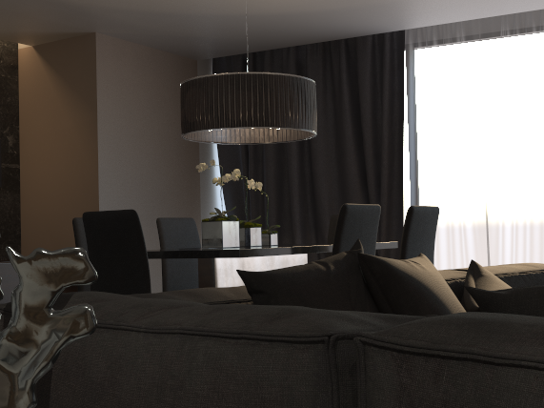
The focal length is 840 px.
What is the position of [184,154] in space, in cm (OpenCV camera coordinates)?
(-80, -45, 779)

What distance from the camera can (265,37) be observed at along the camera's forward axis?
23.4ft

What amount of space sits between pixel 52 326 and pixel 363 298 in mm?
1381

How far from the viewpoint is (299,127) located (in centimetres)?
472

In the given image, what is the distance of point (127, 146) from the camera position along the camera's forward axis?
7141mm

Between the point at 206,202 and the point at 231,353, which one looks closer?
the point at 231,353

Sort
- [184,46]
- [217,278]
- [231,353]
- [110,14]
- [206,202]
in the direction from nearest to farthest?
[231,353] < [217,278] < [110,14] < [184,46] < [206,202]

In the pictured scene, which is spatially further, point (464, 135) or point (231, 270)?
point (464, 135)

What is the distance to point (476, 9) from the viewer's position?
20.6 feet

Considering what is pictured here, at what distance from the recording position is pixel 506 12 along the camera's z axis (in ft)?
21.0

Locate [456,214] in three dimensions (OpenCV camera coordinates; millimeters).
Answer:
(1592, 86, 7117)

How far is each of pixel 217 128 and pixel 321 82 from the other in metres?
3.12

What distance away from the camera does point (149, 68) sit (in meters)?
7.42

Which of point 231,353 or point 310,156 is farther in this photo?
point 310,156

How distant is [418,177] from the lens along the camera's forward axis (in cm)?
730

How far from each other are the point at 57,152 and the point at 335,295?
5.36m

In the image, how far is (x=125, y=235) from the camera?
4.05 meters

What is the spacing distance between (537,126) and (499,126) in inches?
13.1

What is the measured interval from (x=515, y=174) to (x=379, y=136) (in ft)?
4.10

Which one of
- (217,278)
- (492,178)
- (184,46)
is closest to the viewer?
(217,278)

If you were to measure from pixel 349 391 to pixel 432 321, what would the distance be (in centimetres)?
17

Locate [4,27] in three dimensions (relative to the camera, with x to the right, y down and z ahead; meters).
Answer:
(-2.07, -1.37, 6.70)

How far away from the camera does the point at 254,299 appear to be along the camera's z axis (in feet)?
6.99
